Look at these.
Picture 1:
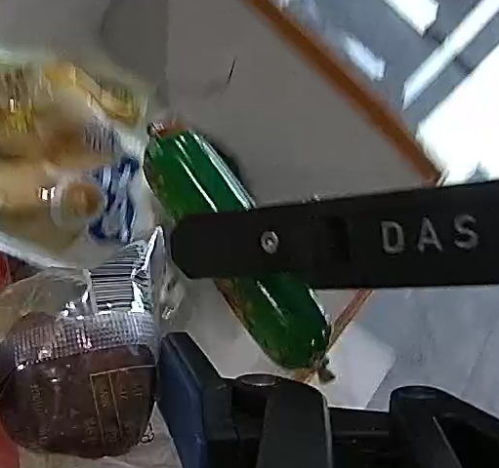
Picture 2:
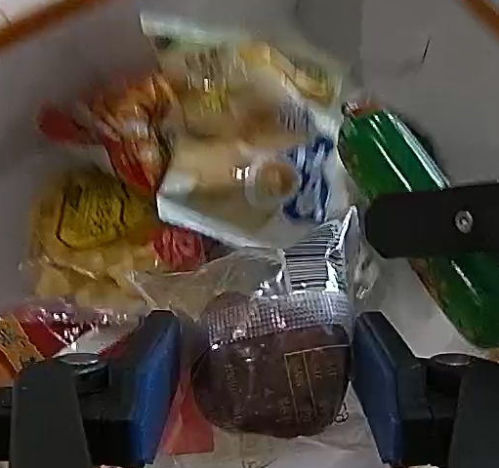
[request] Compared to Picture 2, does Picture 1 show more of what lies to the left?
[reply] no
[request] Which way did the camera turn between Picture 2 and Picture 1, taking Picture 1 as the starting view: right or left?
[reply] left
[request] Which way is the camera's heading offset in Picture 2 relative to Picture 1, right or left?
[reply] left
